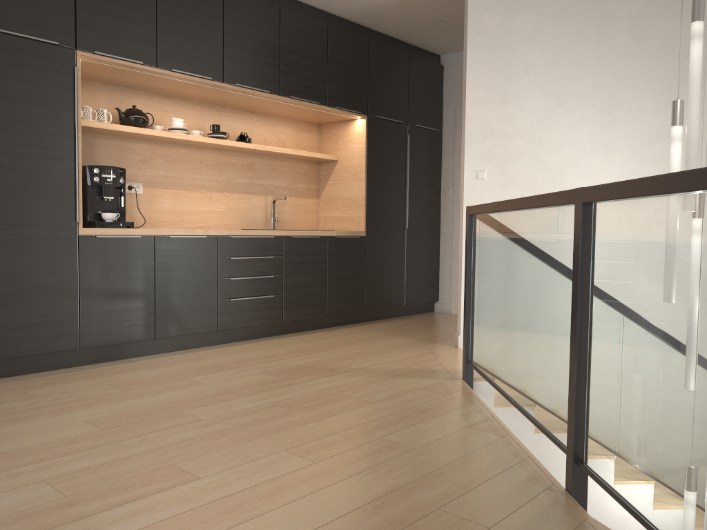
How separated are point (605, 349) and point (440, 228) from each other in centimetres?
472

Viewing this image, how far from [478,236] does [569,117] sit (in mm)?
1697

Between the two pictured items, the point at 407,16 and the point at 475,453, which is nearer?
the point at 475,453

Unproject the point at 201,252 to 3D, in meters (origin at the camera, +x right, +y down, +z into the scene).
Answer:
(-1.07, -0.09, 4.31)

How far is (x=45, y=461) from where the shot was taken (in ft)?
7.32

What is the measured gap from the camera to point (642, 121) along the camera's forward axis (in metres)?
4.48

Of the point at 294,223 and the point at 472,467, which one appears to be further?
the point at 294,223

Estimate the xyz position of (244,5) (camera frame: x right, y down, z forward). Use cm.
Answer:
(-80, -190, 449)

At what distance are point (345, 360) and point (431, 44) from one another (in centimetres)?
355

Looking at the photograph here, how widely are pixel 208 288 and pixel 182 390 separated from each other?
125cm

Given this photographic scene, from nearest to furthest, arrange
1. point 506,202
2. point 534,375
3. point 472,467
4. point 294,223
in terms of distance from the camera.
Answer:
point 472,467
point 534,375
point 506,202
point 294,223

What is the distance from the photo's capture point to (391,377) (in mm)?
3570

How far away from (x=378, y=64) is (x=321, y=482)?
173 inches

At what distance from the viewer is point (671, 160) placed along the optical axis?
11.0 ft

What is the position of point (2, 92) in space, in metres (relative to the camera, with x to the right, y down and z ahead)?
(-1.91, -0.94, 3.33)

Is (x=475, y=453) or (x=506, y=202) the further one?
(x=506, y=202)

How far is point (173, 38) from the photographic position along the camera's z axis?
4073mm

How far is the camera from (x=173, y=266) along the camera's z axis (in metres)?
4.15

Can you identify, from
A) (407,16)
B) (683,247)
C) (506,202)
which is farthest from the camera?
(407,16)

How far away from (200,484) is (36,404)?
136cm

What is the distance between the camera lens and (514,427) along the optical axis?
11.9ft

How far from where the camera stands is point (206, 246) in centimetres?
434

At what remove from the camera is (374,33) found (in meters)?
5.64
